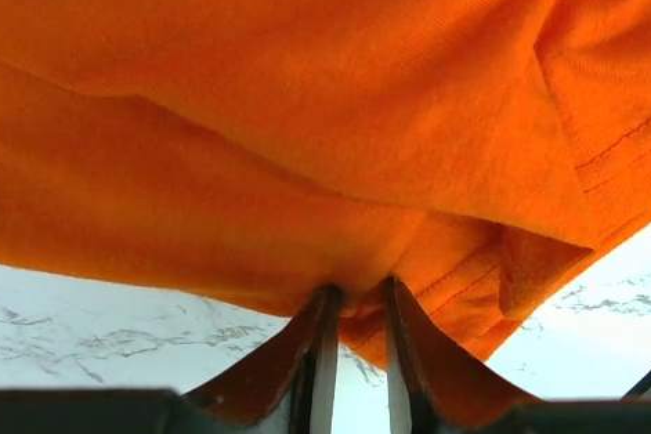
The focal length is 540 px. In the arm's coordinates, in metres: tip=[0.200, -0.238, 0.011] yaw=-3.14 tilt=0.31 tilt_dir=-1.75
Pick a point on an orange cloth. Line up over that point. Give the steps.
Orange cloth: at (263, 98)
Where the gripper would land: (358, 296)
Gap right in the image: about -0.019 m
Gap up in the image: about 0.060 m
Image right, in the arm's axes = (cos(yaw), sin(yaw)) = (cos(-3.14), sin(-3.14)) = (-1.000, -0.002)
Image up, in the arm's axes = (-sin(yaw), cos(yaw)) = (0.002, -1.000)
Move = gap right * image right + gap up * image up = -0.019 * (-1.000, -0.002) + 0.060 * (0.002, -1.000) = (0.019, -0.060) m
Target = tip + move = (0.200, -0.238) + (0.019, -0.060) = (0.219, -0.298) m
Length of the move = sqrt(0.019^2 + (-0.060)^2) = 0.063 m
Lined up before moving (within 0.02 m)? 0.063 >= 0.02, so no
